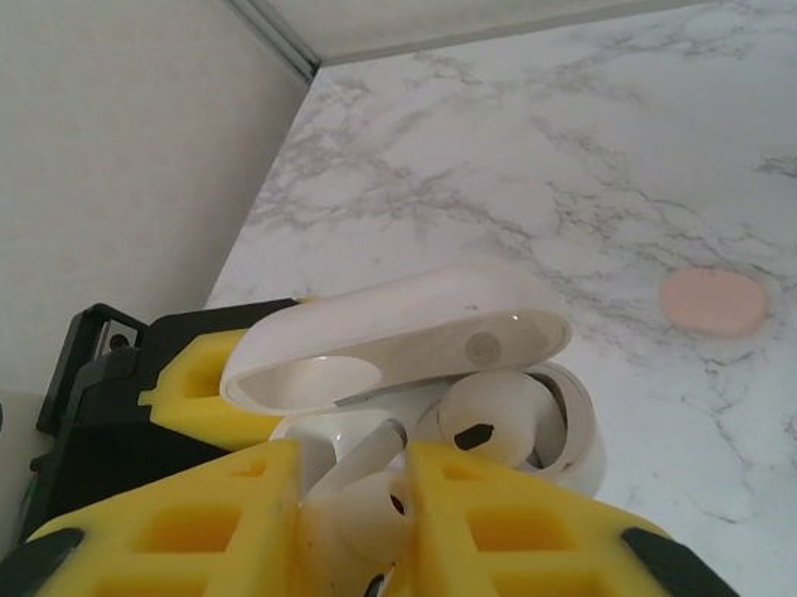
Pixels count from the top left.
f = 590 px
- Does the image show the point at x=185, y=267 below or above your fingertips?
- The point at x=185, y=267 appears above the fingertips in the image.
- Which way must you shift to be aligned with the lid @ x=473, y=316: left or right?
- Right, that's it.
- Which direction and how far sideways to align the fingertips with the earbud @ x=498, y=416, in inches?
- 0.9 in to the right, approximately.
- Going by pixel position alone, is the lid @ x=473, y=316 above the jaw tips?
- Yes.
